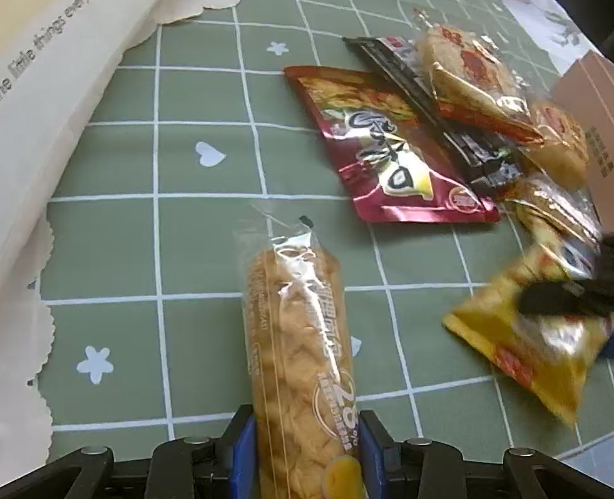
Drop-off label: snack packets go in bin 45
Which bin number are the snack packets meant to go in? Bin 45.
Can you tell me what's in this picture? Several wrapped snacks lie on a green cloth with white grid lines, with a long one in a clear wrapper in front of a gripper with blue pads.
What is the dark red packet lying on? The green cloth with white lines.
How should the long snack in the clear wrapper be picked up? Grip it gently around the middle so the snack inside doesn't crumble.
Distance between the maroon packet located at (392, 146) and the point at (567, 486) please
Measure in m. approximately 0.191 metres
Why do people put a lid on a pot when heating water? A lid keeps the heat in, so the water boils sooner.
